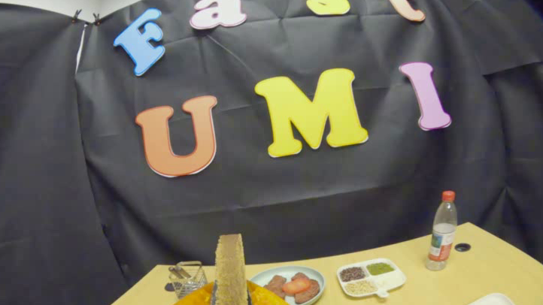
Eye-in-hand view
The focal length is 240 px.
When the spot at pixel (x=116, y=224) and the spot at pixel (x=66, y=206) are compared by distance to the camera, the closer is the spot at pixel (x=66, y=206).
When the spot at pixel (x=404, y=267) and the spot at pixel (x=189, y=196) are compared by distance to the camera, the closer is the spot at pixel (x=404, y=267).
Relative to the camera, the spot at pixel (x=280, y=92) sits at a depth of 83 centimetres.
